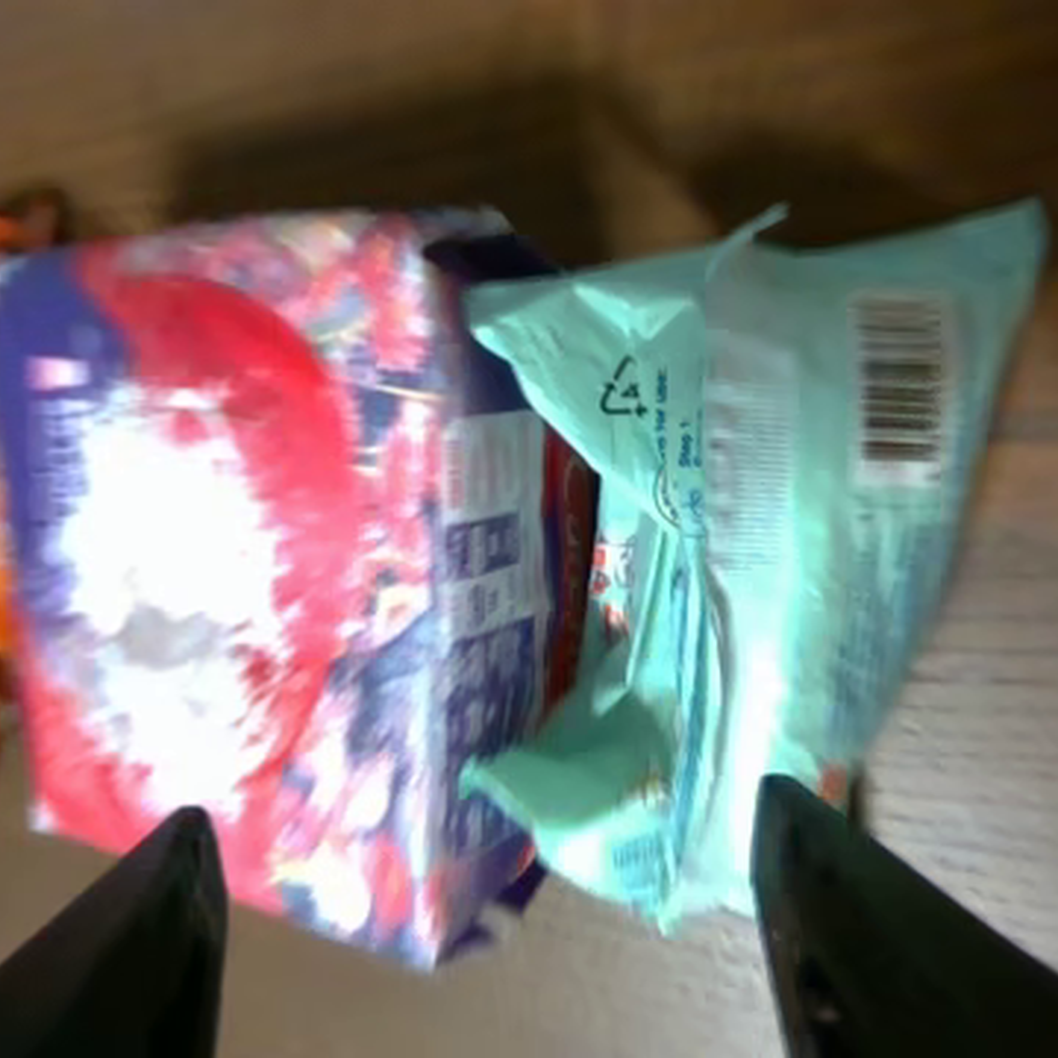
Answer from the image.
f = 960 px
**how long is the thing, the white barcode label**
Approximately 2.7 centimetres.

**How wide do my fingers need to spread to hold the white barcode label?**
Approximately 1.2 centimetres.

**Could you estimate how far the white barcode label is from the camera?**
Approximately 13.1 centimetres.

**What's the straight distance from the packet at (759, 377) over to the white barcode label at (897, 321)?**
Approximately 2.2 centimetres.

